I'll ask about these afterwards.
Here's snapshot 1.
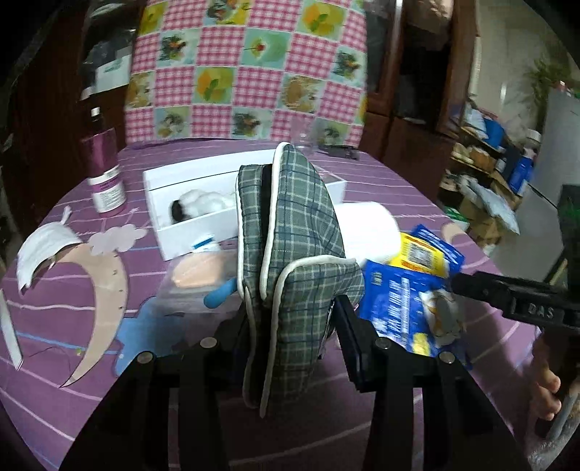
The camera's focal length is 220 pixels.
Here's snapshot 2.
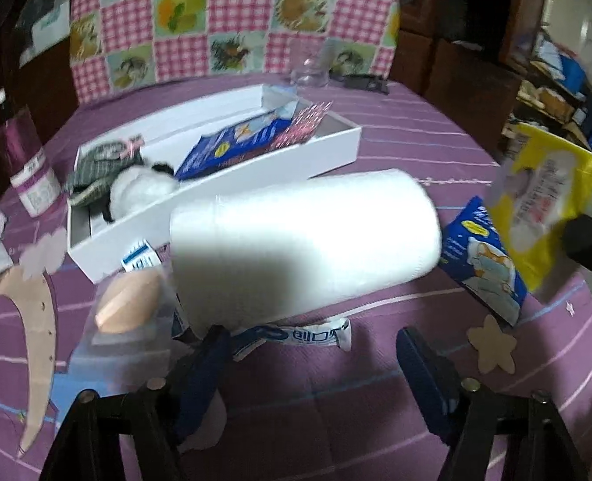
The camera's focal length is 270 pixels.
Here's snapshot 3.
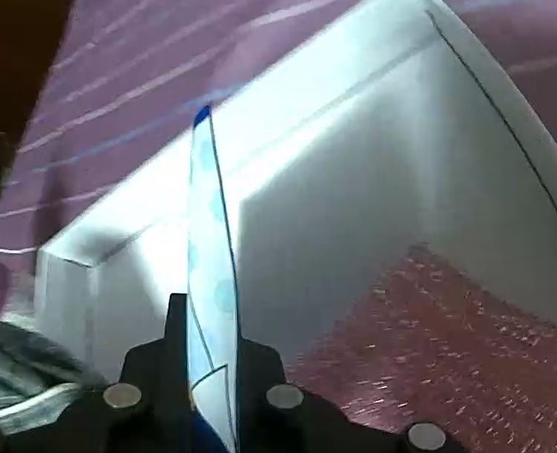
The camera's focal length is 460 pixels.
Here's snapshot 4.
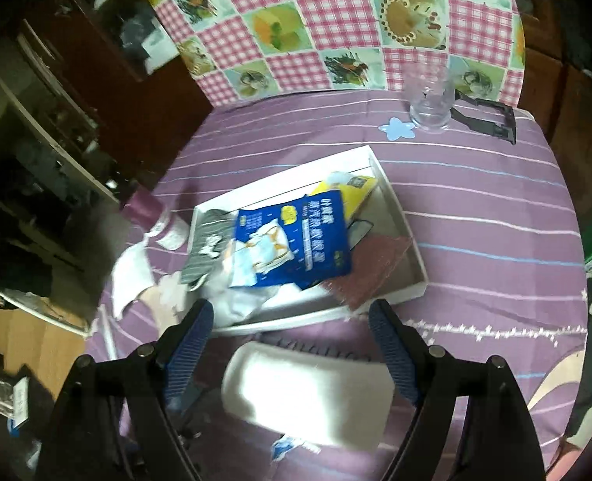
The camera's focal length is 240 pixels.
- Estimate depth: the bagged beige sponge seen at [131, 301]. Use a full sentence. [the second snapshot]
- The camera depth at the bagged beige sponge seen at [131, 301] is 142 mm.
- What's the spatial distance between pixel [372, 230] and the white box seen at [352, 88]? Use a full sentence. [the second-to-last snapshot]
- The vector from pixel [372, 230] to the white box seen at [352, 88] has a length of 69 mm.
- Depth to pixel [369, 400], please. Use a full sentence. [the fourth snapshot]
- Relative to the camera, pixel [369, 400] sits at a depth of 136 mm.
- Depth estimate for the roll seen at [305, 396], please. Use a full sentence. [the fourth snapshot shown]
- The range from the camera to the roll seen at [305, 396] is 152 mm.
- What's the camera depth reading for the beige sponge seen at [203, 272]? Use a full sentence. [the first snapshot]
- In camera coordinates, the beige sponge seen at [203, 272] has a depth of 184 mm.
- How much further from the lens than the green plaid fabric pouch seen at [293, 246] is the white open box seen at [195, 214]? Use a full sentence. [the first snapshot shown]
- Seen from the camera, the white open box seen at [195, 214] lies further off than the green plaid fabric pouch seen at [293, 246] by about 124 mm.
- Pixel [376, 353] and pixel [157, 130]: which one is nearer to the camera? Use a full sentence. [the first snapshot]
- Looking at pixel [376, 353] and pixel [157, 130], what sits nearer the lens is pixel [376, 353].
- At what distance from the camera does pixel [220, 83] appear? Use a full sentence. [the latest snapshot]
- The z-distance from the camera to pixel [220, 83] is 491 mm.
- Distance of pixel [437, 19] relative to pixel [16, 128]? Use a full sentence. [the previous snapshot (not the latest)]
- The estimated distance from pixel [437, 19] to pixel [16, 128] is 1177 mm.
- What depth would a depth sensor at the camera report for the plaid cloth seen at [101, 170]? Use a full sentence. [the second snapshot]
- The z-distance from the camera to the plaid cloth seen at [101, 170] is 175 mm.
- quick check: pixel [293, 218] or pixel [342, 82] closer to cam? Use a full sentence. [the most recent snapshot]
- Comparing how far pixel [293, 218] and pixel [342, 82] are from the camera, the nearer is pixel [293, 218].
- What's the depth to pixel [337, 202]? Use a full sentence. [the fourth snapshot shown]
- Pixel [337, 202] sits 244 mm from the camera.
